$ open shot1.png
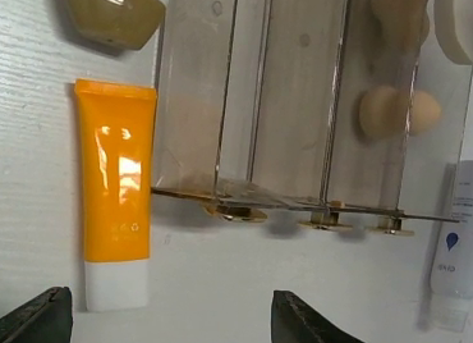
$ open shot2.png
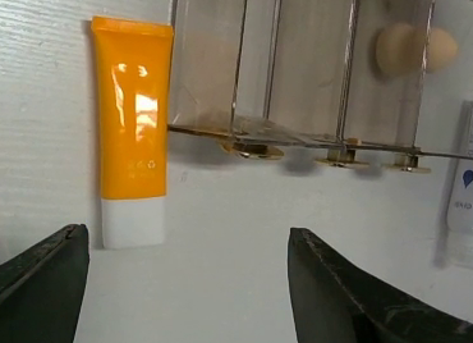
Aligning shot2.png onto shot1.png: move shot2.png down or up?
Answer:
down
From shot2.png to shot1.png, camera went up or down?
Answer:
up
